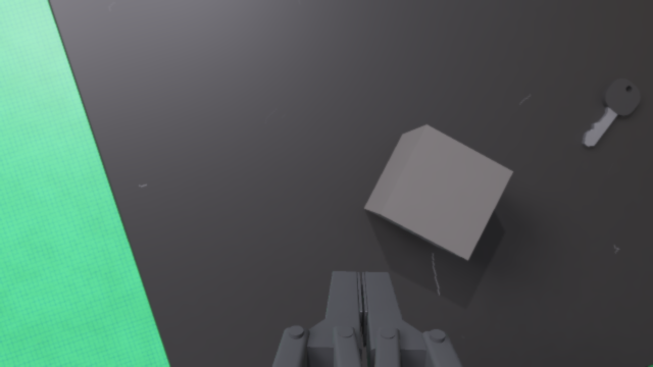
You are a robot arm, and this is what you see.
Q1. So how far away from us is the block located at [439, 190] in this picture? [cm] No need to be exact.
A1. The block located at [439, 190] appears at a camera distance of 24 cm.

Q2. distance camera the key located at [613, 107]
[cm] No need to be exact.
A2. The camera is separated from the key located at [613, 107] by 29 cm.

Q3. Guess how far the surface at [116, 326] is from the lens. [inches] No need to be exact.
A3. Looking through the camera, the surface at [116, 326] is about 34 in away.

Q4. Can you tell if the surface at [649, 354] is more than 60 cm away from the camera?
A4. No

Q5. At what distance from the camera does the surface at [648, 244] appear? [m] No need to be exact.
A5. The distance from the camera to the surface at [648, 244] is 0.30 m.

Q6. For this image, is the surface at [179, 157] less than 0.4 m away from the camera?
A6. Yes

